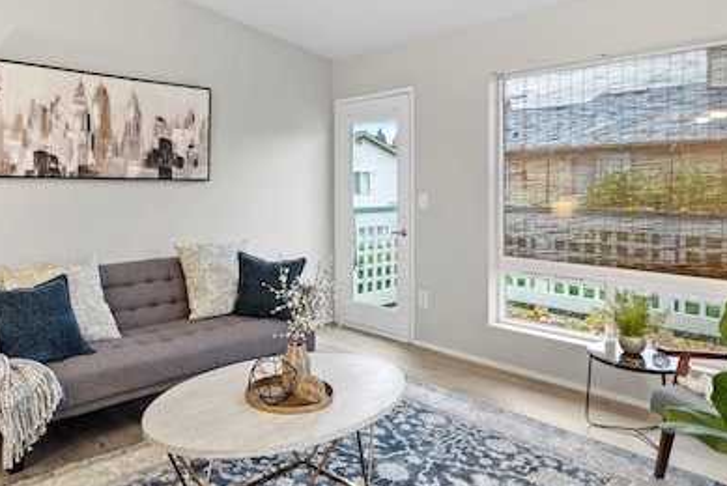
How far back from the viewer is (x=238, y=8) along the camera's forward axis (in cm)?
393

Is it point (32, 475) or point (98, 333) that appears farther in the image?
point (98, 333)

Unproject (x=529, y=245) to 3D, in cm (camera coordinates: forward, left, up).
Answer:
(403, -111, 0)

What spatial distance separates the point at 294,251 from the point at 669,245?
2.72m

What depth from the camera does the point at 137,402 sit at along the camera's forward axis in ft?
10.6

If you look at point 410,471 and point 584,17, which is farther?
point 584,17

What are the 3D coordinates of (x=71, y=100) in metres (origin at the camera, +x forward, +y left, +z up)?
(3.23, 1.86, 0.90)

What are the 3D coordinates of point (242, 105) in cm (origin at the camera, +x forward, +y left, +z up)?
(429, 99, 111)

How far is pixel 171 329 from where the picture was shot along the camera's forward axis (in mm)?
3322

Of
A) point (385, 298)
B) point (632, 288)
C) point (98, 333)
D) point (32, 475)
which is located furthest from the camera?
point (385, 298)

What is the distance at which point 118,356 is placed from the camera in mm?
2786

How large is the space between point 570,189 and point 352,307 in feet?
7.05

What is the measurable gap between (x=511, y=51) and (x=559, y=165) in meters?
0.84

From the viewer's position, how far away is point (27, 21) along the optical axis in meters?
3.01

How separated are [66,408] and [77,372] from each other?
6.4 inches

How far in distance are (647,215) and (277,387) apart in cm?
247

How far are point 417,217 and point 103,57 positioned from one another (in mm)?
2626

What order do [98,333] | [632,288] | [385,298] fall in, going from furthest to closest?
[385,298], [632,288], [98,333]

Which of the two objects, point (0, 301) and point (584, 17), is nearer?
point (0, 301)

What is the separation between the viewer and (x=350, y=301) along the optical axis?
16.7 feet

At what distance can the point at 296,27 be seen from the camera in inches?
167

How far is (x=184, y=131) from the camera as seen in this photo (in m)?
3.88

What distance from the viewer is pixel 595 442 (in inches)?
120
